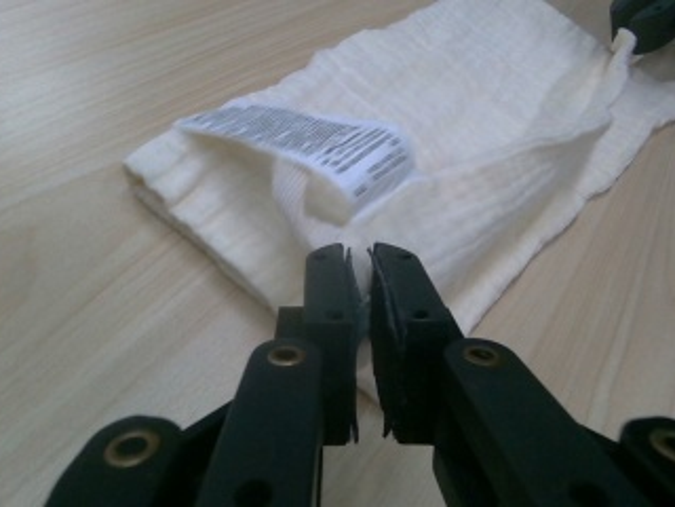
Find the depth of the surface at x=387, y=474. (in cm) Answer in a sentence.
Its depth is about 11.9 cm.
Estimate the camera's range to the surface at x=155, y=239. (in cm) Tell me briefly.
Roughly 14.4 cm.
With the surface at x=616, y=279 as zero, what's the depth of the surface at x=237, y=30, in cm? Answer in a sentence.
It's 4.3 cm deeper.
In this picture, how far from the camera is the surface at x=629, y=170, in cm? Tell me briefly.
22.6 cm from the camera.
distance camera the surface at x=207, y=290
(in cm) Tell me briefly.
Approximately 13.8 cm.
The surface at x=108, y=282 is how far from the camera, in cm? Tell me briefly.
About 13.2 cm.
